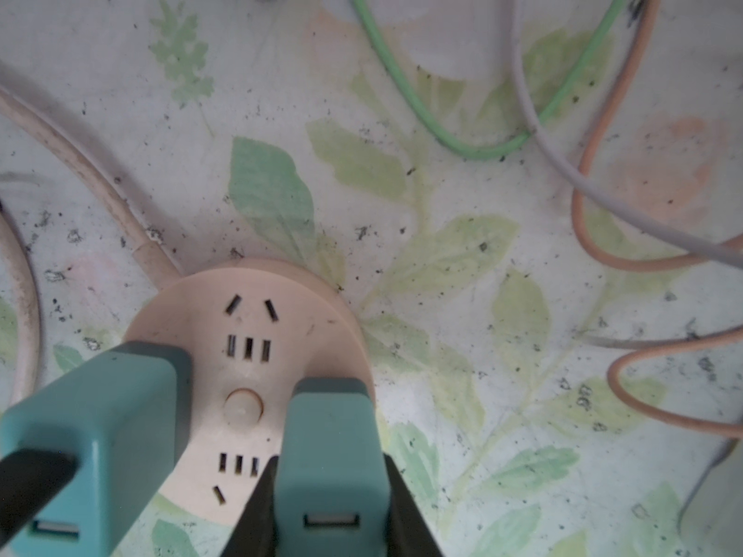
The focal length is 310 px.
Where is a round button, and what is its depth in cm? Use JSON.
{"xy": [242, 409], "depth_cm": 11.2}
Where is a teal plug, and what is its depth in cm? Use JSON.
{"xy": [112, 414], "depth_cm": 7.7}
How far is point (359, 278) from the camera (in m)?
0.14
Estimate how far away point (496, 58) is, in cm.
12.0
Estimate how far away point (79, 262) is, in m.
0.14
